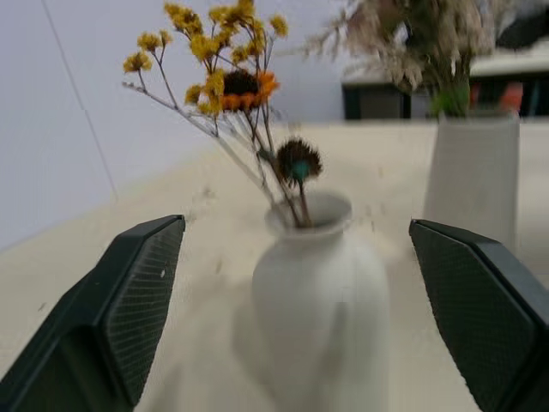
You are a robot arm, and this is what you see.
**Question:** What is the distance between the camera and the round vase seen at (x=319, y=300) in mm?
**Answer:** Approximately 166mm

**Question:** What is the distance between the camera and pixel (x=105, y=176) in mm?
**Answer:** Approximately 620mm

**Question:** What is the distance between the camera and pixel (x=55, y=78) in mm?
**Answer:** Approximately 529mm

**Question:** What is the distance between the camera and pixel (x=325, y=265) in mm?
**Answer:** Approximately 170mm

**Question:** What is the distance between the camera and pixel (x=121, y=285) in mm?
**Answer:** Approximately 63mm

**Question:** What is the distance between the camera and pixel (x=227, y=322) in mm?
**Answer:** Approximately 300mm

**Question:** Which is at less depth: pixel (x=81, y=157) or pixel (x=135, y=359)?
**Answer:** Pixel (x=135, y=359)

